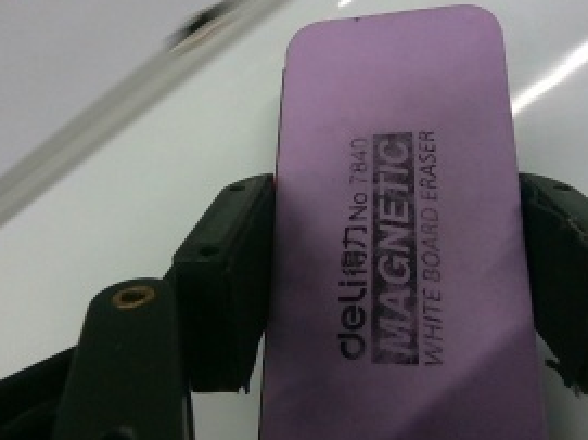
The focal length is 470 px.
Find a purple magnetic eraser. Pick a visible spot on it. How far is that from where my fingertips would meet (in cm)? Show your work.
Where the fingertips would meet: at (392, 222), depth ~ 11.2 cm
Purple magnetic eraser: at (402, 373), depth ~ 7.5 cm
Ahead = object depth - fingertip depth = 7.5 - 11.2 = -3.7 cm
Right of the fingertips ~ -0.2 cm
Down from the fingertips ~ 2.2 cm
Total distance = sqrt(ahead**2 + right**2 + down**2) = sqrt((-3.7)**2 + (-0.2)**2 + 2.2**2) = 4.3 cm
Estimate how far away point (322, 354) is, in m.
0.078
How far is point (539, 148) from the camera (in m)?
0.120
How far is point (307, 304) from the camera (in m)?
0.081
